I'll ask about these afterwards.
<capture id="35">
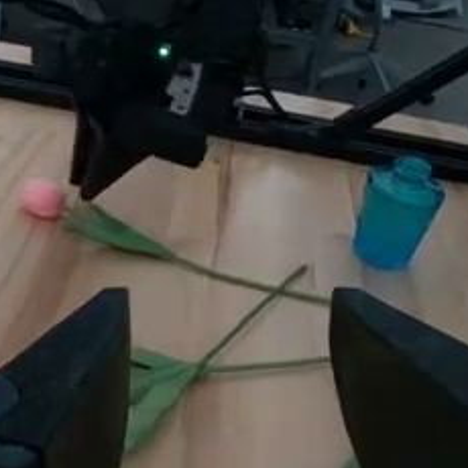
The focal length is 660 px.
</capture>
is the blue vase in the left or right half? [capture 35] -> Right.
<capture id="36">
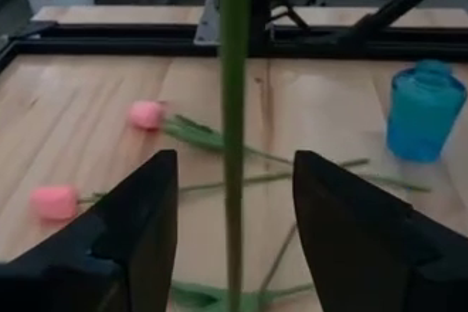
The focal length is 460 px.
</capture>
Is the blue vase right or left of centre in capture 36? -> Right.
